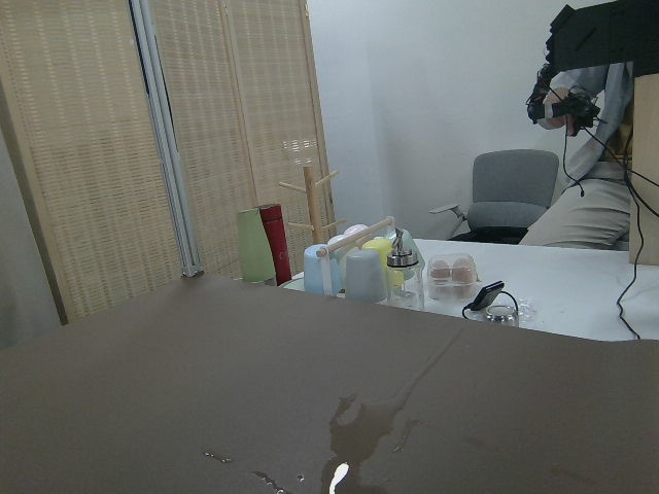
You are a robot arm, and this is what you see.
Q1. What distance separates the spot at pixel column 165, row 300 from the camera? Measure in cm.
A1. 91

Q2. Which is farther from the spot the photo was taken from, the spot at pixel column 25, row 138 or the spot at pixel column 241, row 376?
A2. spot at pixel column 25, row 138

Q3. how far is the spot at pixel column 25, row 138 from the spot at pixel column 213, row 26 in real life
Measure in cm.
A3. 73

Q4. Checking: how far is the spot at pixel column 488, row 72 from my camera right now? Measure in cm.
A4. 233

